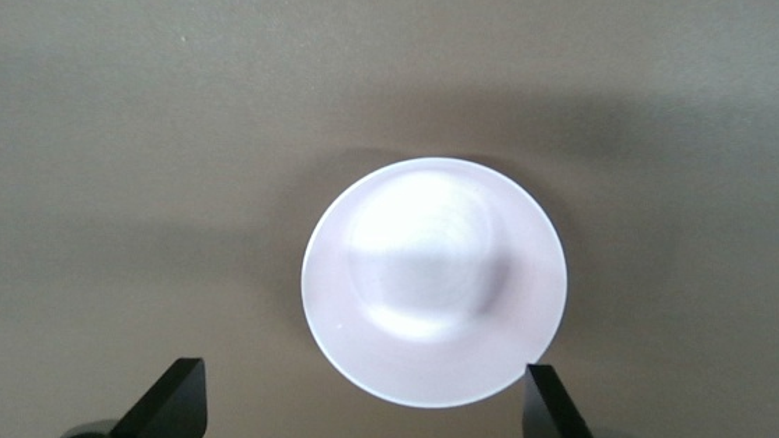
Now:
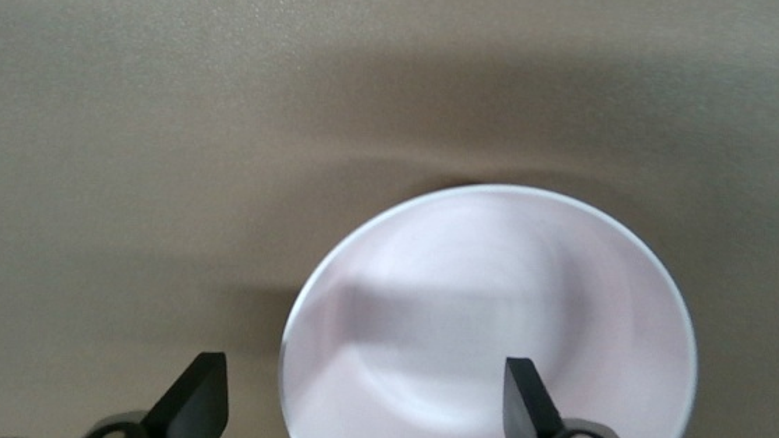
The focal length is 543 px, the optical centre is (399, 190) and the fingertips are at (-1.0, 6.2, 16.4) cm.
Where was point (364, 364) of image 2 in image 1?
[357, 294]
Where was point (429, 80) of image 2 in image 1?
[399, 95]
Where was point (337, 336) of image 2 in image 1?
[337, 273]
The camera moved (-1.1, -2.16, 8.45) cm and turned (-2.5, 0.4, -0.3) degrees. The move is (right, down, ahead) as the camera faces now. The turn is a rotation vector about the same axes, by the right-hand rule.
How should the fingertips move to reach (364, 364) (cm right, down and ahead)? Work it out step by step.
In image 1: (357, 294)
Lens distortion: small
Without the rotation = (357, 294) rotated by (2.5, -0.4, 0.3) degrees = (353, 269)
Shift in y = 269 - 364 = -95 px
Pixels from centre = 269 - 190 = 79 px
Depth = (focal length * move down - pixels from centre * move ahead) / shift = (543 * (-2.16) - 79 * 8.45) / (-95) = (-1172.88 - 667.55) / (-95) = -1840.43 / (-95) = 19.4 cm
Right of the camera = (x - centre x) * depth / focal length = (364 - 399) * 19.4 / 543 = -1.3 cm
Down from the camera = (y - centre y) * depth / focal length = (364 - 190) * 19.4 / 543 = 6.2 cm
From the fingertips = (right, down, depth) - fingertips = (-1.3, 6.2, 19.4) - (-1.0, 6.2, 16.4) = (-0.3, 0.0, 3.0) cm
Would the fingertips close on that exact spot? no
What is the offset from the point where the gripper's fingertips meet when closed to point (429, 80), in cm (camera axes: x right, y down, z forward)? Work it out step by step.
In image 1: (399, 95)
Lens distortion: small
Without the rotation = (399, 95) rotated by (2.5, -0.4, 0.3) degrees = (396, 70)
Shift in x = 396 - 429 = -33 px
Pixels from centre = 396 - 399 = -3 px
Depth = (focal length * move right - pixels from centre * move ahead) / shift = (543 * (-1.1) - (-3) * 8.45) / (-33) = (-597.3 - (-25.35)) / (-33) = -571.95 / (-33) = 17.3 cm
Right of the camera = (x - centre x) * depth / focal length = (429 - 399) * 17.3 / 543 = 1.0 cm
Down from the camera = (y - centre y) * depth / focal length = (80 - 190) * 17.3 / 543 = -3.5 cm
From the fingertips = (right, down, depth) - fingertips = (1.0, -3.5, 17.3) - (-1.0, 6.2, 16.4) = (2.0, -9.7, 0.9) cm
Would the fingertips close on that exact spot? no
